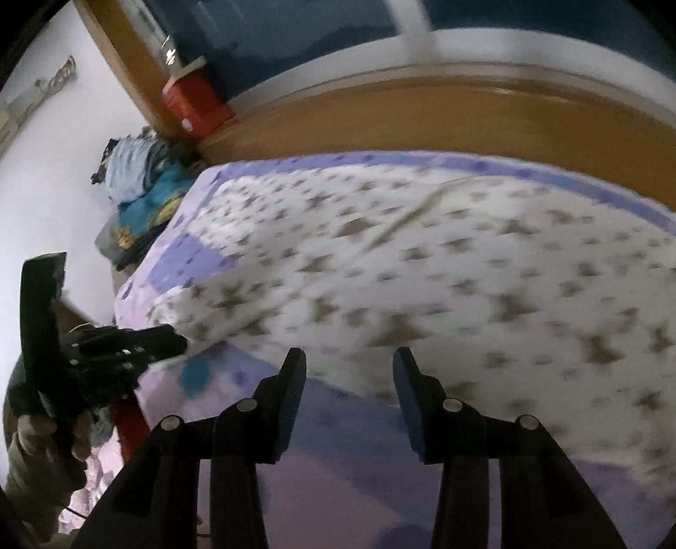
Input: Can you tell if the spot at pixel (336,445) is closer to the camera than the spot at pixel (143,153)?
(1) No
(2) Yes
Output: (2)
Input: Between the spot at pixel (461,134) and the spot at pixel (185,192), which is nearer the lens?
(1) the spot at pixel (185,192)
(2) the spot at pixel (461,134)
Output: (2)
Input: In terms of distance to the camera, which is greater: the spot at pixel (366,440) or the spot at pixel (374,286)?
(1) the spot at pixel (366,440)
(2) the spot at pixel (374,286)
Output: (2)
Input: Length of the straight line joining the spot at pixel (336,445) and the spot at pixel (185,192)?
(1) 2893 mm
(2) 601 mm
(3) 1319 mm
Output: (2)
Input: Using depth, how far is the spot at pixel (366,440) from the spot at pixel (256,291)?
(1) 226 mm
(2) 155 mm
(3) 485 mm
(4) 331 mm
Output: (2)
